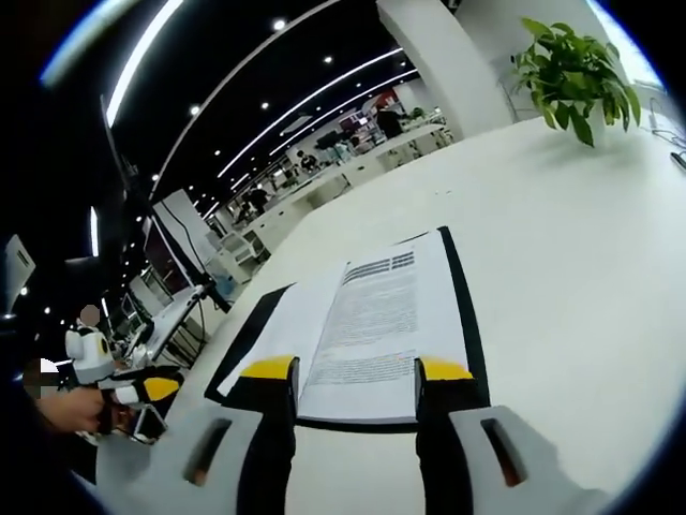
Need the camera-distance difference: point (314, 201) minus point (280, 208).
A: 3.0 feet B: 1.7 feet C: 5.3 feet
B
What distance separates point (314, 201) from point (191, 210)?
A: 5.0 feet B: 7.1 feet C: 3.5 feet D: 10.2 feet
D
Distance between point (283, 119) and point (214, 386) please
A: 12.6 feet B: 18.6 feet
B
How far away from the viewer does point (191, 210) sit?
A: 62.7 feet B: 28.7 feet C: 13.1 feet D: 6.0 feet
C
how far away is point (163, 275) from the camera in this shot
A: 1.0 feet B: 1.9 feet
B
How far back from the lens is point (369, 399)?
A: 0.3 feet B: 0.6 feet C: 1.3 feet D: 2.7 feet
B
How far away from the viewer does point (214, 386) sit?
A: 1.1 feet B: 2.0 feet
A
